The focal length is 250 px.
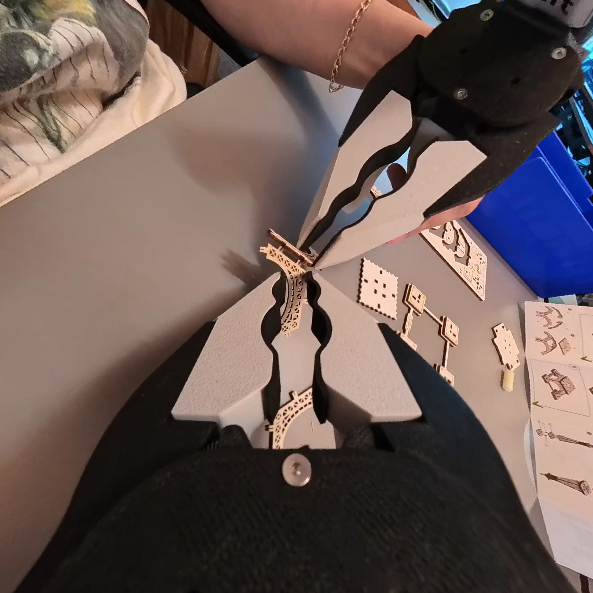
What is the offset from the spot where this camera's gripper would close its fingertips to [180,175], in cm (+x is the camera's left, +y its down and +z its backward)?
(7.7, -6.6, -1.3)

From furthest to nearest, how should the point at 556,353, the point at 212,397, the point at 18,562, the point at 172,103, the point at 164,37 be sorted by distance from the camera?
1. the point at 164,37
2. the point at 556,353
3. the point at 172,103
4. the point at 18,562
5. the point at 212,397

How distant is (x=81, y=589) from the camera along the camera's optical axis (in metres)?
0.04

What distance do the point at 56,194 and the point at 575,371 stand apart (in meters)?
0.55

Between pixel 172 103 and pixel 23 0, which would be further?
pixel 172 103

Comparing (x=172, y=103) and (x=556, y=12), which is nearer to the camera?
(x=556, y=12)

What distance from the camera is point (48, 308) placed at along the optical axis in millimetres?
114

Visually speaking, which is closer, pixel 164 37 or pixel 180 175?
pixel 180 175

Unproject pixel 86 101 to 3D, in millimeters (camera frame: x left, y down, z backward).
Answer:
(150, -139, -177)

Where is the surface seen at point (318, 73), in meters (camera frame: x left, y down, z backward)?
(-0.022, -0.218, -0.243)

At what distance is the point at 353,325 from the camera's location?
0.304 feet

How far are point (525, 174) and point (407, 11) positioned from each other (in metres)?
0.47

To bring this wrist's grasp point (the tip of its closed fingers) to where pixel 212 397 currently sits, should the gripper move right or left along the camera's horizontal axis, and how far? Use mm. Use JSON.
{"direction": "left", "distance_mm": 23}

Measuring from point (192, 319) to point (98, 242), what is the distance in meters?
0.06

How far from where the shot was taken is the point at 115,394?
0.12 meters

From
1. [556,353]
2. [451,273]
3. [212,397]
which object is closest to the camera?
[212,397]

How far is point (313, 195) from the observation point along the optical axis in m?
0.23

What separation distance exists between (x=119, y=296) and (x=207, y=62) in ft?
3.10

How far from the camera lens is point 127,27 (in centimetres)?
17.9

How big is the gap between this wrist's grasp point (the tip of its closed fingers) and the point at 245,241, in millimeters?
50

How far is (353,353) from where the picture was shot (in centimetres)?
8.1

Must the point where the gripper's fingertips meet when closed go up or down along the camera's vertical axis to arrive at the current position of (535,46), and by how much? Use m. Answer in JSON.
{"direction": "up", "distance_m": 0.107}

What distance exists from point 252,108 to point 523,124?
7.70 inches

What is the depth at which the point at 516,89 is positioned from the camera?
0.397ft

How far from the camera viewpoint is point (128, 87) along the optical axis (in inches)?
7.91

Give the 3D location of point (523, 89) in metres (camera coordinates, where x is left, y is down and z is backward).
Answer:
(-0.110, -0.100, -0.120)
